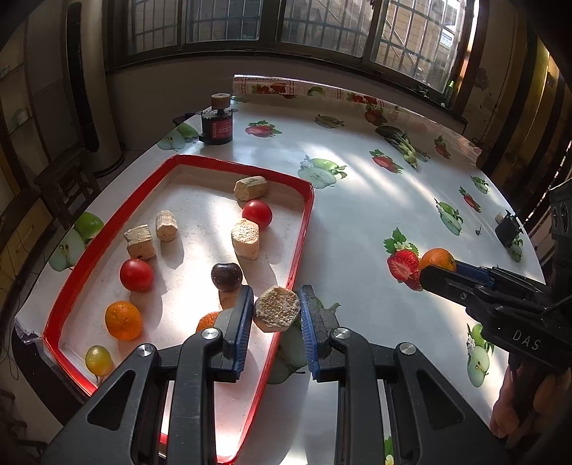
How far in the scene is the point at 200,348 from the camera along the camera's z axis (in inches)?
2.76

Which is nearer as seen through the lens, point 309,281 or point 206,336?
point 206,336

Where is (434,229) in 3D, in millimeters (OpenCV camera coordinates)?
(261, -8, 291)

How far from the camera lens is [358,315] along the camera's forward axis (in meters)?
0.195

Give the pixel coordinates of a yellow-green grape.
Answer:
(98, 360)

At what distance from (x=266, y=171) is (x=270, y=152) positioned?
0.109 meters

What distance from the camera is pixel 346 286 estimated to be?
0.216 metres

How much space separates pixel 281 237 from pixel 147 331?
0.169 m

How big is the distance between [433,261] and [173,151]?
393 millimetres

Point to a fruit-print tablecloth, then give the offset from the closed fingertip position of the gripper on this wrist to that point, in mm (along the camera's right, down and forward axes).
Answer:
(358, 200), offset (123, -86, 177)

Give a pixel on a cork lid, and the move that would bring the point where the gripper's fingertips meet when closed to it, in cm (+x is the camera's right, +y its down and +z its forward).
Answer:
[220,101], offset (-9.1, -25.9, 18.5)

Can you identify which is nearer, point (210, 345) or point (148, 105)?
point (210, 345)

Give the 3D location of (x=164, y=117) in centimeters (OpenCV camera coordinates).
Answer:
(-88.2, -93.6, 142.4)

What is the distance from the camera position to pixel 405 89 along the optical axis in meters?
0.933

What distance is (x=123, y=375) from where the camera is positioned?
0.051 metres

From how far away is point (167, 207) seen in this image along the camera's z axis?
0.841 ft

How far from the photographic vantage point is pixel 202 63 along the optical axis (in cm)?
108.8

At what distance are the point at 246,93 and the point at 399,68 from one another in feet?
4.281

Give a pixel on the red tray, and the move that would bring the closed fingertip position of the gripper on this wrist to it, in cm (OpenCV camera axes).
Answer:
(307, 214), offset (3.6, -5.7, 10.7)

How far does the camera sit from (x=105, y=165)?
1.429m

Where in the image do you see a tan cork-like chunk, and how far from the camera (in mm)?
[277, 308], 111 mm

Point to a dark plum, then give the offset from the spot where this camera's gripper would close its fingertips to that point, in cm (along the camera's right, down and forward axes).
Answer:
(226,276), offset (-4.1, 0.1, 5.2)

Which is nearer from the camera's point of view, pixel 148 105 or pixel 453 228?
pixel 453 228
